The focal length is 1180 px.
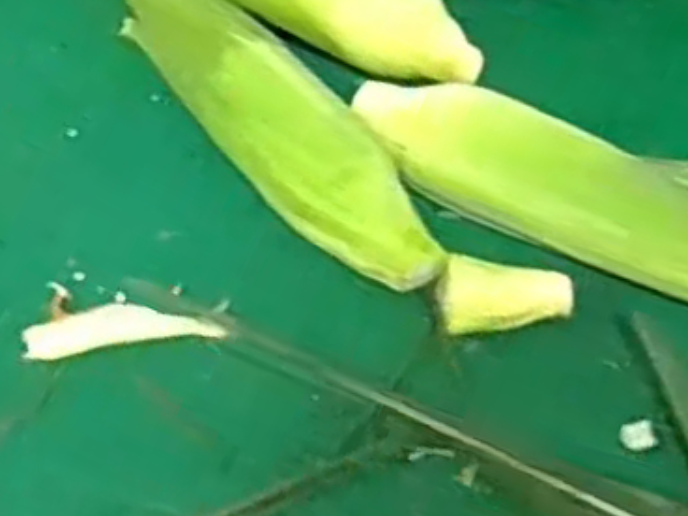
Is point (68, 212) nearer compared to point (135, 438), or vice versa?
point (135, 438)

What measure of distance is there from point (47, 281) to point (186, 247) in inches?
2.70

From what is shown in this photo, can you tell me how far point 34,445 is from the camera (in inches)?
20.50

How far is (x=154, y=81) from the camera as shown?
2.012 ft

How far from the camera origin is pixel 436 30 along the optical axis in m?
0.595

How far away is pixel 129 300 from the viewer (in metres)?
0.560

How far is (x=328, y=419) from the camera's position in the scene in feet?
1.756

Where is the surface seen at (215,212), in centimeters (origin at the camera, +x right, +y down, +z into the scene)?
(-6.3, -2.3, 58.3)

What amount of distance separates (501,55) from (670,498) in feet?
0.902

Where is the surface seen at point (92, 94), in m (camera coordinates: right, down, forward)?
(-0.132, -0.086, 0.610)

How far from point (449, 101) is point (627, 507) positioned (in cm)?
20.1

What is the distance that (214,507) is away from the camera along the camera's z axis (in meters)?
0.516

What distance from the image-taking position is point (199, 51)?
23.25 inches

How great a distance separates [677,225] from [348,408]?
173 millimetres

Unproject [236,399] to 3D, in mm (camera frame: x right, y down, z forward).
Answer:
(-49, 64, 539)

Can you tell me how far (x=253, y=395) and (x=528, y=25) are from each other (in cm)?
27.9

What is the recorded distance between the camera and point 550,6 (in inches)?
26.50

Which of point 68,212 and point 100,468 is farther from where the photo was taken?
point 68,212

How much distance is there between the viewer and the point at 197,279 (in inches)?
22.20

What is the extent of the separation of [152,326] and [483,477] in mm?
166
